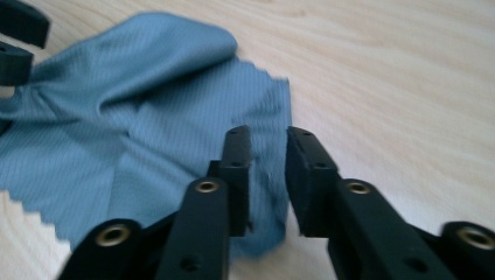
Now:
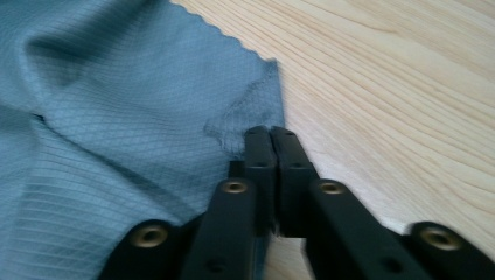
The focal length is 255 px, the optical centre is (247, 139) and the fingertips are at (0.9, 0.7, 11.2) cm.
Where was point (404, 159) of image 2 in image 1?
[393, 145]
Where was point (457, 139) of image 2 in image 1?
[438, 127]
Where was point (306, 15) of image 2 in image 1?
[304, 40]
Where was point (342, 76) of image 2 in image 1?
[337, 83]
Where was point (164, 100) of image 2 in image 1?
[202, 114]
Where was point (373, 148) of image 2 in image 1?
[365, 139]
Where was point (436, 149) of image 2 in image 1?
[421, 137]
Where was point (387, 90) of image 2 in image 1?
[375, 91]
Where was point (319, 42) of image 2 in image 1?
[316, 59]
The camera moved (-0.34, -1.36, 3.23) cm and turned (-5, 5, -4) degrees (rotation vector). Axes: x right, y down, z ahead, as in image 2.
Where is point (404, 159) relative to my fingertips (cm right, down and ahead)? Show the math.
In image 1: (393, 145)
Lens distortion: small
With the camera's turn undone = (393, 145) rotated by (5, -5, 4) degrees = (365, 132)
Shift in x = 365 − 404 = -39 px
Pixels from centre = 365 − 247 = 118 px
Depth = (focal length × move right − pixels from centre × move ahead) / shift = (255 × (-0.34) − 118 × 3.23) / (-39) = (-86.7 − 381.14) / (-39) = -467.84 / (-39) = 12.0 cm
Right of the camera = (x − centre x) × depth / focal length = (404 − 247) × 12.0 / 255 = 7.4 cm
Down from the camera = (y − centre y) × depth / focal length = (159 − 139) × 12.0 / 255 = 0.9 cm
From the fingertips = (right, down, depth) − fingertips = (7.4, 0.9, 12.0) − (0.9, 0.7, 11.2) = (6.5, 0.2, 0.8) cm
Would closing now pinch that exact spot? no
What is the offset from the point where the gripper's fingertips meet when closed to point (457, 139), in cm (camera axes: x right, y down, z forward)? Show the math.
In image 1: (438, 127)
Lens distortion: small
With the camera's turn undone = (438, 127) rotated by (5, -5, 4) degrees = (407, 118)
Shift in x = 407 − 457 = -50 px
Pixels from centre = 407 − 247 = 160 px
Depth = (focal length × move right − pixels from centre × move ahead) / shift = (255 × (-0.34) − 160 × 3.23) / (-50) = (-86.7 − 516.8) / (-50) = -603.5 / (-50) = 12.1 cm
Right of the camera = (x − centre x) × depth / focal length = (457 − 247) × 12.1 / 255 = 10.0 cm
Down from the camera = (y − centre y) × depth / focal length = (139 − 139) × 12.1 / 255 = 0.0 cm
From the fingertips = (right, down, depth) − fingertips = (10.0, 0.0, 12.1) − (0.9, 0.7, 11.2) = (9.1, -0.7, 0.9) cm
Would closing now pinch that exact spot? no
